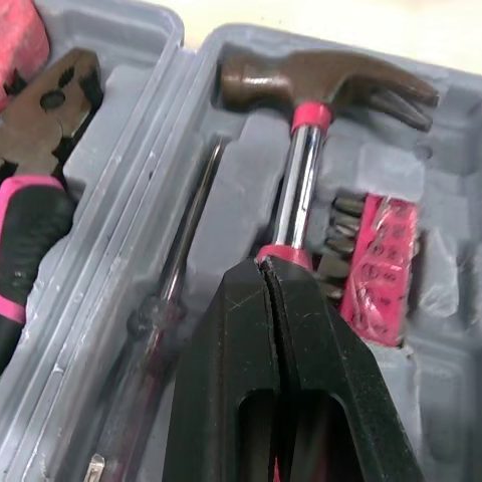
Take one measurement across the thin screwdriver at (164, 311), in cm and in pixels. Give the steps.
Physical size ≈ 1.2 cm
Endpoints: (141, 305), (183, 316)
Size in pixels = √((183 − 141)² + (316 − 305)²) = 43 px
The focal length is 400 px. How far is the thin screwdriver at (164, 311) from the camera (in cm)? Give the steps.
Distance = focal length × physical size ÷ size in pixels = 400 × 1.2 ÷ 43 = 11.2 cm
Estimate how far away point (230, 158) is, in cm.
12.7
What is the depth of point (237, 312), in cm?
7.1
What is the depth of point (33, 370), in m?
0.09
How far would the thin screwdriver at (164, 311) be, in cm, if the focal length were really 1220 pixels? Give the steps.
Distance = focal length × physical size ÷ size in pixels = 1220 × 1.2 ÷ 43 = 34.0 cm
